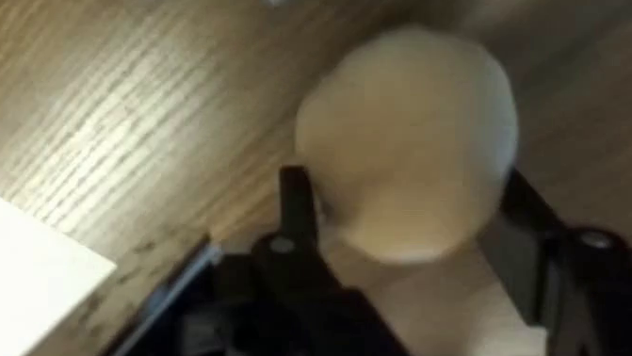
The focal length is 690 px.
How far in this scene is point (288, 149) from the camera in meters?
0.191

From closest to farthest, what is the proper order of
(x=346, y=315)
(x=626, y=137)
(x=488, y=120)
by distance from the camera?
(x=346, y=315)
(x=488, y=120)
(x=626, y=137)

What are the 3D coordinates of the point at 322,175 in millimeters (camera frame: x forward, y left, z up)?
(158, -1, 1)

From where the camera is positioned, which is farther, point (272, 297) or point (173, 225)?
point (173, 225)

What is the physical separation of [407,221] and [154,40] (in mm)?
76

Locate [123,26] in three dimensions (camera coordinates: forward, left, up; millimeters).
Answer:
(166, 47, 37)

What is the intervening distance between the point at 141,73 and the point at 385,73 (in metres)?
0.065

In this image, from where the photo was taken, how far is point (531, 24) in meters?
0.162

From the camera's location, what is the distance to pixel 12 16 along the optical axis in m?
0.164

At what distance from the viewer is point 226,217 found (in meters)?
0.140

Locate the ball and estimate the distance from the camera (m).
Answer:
(408, 142), 0.146 m

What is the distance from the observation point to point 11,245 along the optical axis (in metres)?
1.235

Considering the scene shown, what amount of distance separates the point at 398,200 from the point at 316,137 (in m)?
0.025

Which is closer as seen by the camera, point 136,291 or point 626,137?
point 136,291

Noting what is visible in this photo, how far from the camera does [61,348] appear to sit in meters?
0.100

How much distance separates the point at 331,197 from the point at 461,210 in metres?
0.029

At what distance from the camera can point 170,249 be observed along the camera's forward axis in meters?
0.220

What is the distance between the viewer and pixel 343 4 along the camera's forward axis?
0.160m
